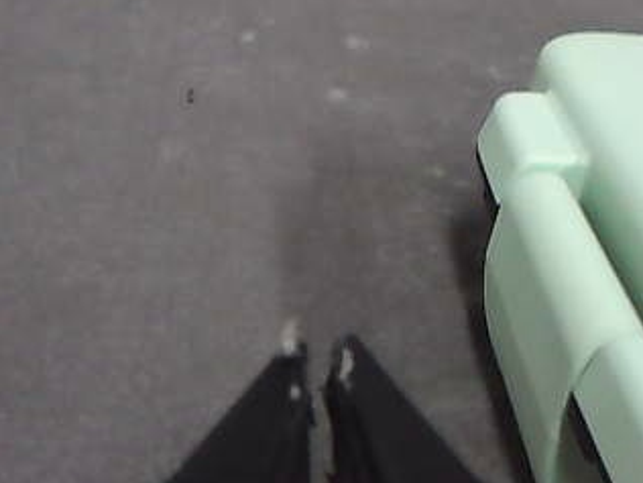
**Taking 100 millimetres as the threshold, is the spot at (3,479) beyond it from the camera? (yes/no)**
Yes

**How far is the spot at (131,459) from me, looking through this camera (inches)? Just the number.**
10.8

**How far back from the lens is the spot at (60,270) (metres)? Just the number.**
0.341

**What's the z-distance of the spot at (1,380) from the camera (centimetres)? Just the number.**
29.5

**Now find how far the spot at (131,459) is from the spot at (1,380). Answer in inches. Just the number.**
2.1

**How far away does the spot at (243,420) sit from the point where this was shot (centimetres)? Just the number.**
9.9

